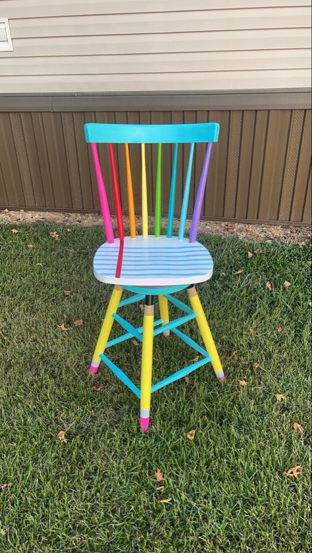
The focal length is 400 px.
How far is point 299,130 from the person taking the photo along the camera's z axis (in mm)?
2504

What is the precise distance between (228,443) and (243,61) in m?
2.16

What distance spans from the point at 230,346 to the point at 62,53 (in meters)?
2.16

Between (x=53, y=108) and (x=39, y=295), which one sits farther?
(x=53, y=108)

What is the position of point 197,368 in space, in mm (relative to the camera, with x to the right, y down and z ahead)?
(150, 335, 1461)

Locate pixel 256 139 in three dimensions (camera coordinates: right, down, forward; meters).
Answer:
(0.64, -0.88, 2.57)

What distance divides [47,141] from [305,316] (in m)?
2.11

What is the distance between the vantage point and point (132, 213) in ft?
4.76

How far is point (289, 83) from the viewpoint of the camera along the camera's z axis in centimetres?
237

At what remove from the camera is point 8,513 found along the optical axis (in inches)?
40.5

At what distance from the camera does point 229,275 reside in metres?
2.09

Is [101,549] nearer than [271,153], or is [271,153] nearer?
[101,549]

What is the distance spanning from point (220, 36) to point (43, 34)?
1.12 m

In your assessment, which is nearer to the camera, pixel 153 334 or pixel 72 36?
pixel 153 334

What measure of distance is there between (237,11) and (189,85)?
46cm

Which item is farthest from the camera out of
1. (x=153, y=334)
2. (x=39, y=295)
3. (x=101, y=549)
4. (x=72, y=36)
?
(x=72, y=36)

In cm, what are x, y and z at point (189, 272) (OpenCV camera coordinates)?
(10, -1, 116)

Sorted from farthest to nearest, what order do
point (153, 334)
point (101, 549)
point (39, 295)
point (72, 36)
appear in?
1. point (72, 36)
2. point (39, 295)
3. point (153, 334)
4. point (101, 549)

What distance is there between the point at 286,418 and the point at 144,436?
458mm

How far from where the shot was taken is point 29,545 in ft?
3.16

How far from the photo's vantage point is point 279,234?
267 cm

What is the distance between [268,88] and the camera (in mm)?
2406

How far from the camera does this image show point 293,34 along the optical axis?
225 cm
